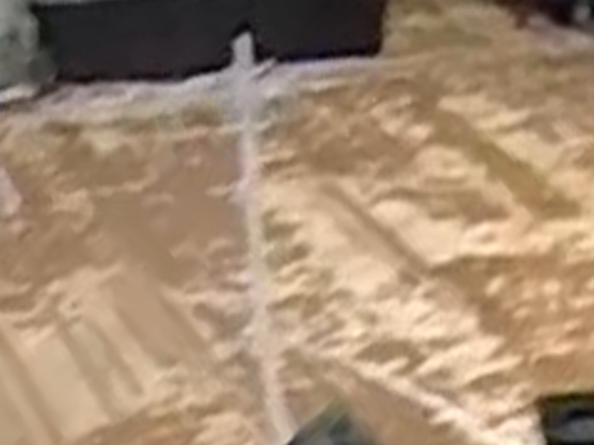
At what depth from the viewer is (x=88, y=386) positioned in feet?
2.674

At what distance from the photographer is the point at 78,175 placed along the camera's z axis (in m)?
1.033

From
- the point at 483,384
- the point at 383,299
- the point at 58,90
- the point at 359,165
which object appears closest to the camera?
the point at 483,384

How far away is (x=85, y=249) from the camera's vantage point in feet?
3.142

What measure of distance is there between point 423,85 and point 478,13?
0.166 meters

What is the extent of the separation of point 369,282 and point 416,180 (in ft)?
0.427

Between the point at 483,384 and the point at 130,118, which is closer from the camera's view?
the point at 483,384

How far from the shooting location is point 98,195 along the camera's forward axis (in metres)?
1.009

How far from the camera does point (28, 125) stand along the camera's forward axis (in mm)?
1103

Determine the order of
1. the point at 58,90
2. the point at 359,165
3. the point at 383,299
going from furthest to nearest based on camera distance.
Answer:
the point at 58,90 → the point at 359,165 → the point at 383,299

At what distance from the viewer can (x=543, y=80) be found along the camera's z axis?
117.8 cm

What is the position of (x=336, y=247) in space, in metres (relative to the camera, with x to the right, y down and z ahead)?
(0.020, 0.013, 0.942)

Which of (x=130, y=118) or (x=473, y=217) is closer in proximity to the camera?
(x=473, y=217)

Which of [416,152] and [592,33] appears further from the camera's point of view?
[592,33]

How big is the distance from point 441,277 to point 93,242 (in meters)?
0.187

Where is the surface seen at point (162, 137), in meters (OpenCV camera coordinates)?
(-0.080, -0.050, 1.091)

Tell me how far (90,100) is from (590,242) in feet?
1.168

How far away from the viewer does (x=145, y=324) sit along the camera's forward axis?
861mm

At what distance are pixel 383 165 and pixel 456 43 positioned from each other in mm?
234

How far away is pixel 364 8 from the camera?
119.5 cm

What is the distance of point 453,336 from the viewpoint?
84.6 cm

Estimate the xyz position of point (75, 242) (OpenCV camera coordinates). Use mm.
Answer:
(-116, 10, 965)

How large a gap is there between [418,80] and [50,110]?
23.1 cm
